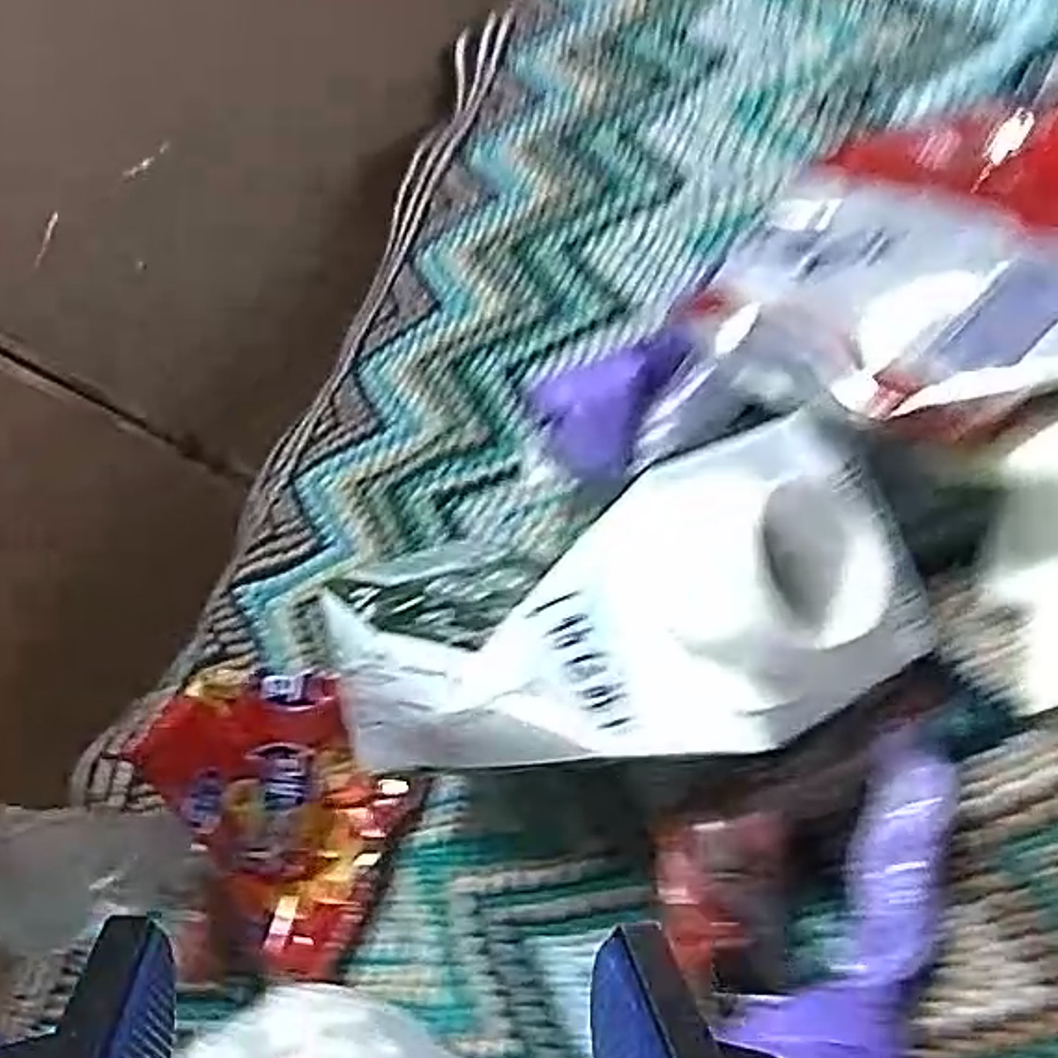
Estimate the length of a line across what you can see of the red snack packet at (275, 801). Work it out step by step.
Actual size ~ 7.9 cm
Edge pixels: (219, 667), (341, 960)
Apparent size = sqrt((341 - 219)**2 + (960 - 667)**2) = 317 px
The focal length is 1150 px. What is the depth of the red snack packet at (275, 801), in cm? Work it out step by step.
Depth = focal length * actual size / apparent size = 1150 * 7.9 / 317 = 28.7 cm
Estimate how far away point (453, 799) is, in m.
0.28
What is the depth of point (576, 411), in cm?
24.0
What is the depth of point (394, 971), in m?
0.27
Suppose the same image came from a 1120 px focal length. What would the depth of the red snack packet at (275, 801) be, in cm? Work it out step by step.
Depth = focal length * actual size / apparent size = 1120 * 7.9 / 317 = 27.9 cm
